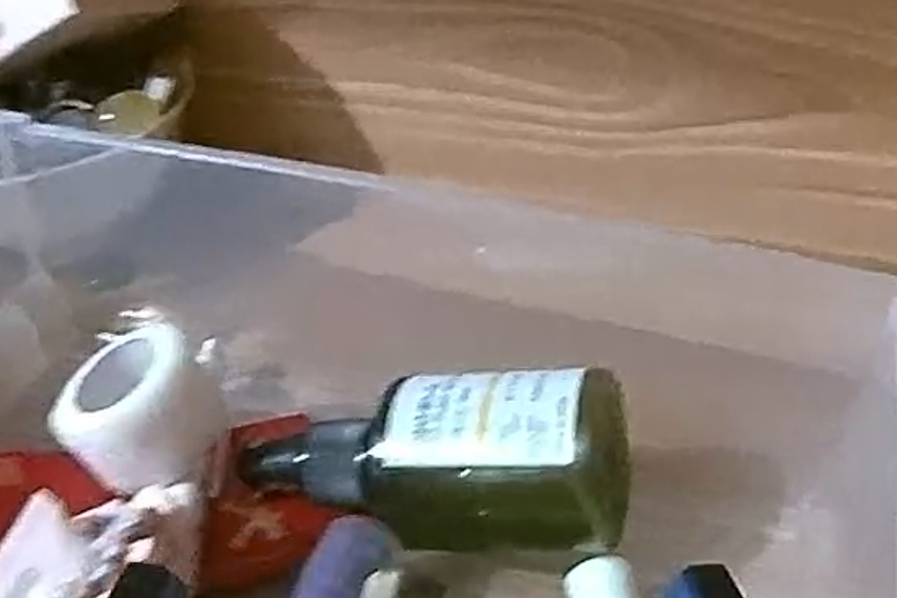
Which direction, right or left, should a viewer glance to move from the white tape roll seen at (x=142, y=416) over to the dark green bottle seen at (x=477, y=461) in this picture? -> right
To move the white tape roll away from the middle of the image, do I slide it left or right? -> left
